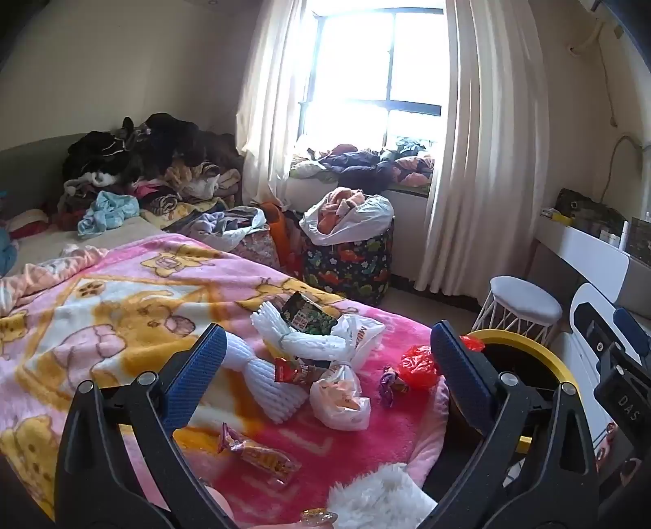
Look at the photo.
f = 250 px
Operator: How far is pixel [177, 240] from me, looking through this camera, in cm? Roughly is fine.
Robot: Estimated at 75 cm.
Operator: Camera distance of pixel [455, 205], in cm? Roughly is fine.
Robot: About 122 cm from the camera.
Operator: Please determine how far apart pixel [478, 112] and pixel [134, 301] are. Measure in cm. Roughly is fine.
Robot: Estimated: 163 cm.
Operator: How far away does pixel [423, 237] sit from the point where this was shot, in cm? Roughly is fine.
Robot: Its depth is about 144 cm.
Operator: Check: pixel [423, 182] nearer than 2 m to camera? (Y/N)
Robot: Y
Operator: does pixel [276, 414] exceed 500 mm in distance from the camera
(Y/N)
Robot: N
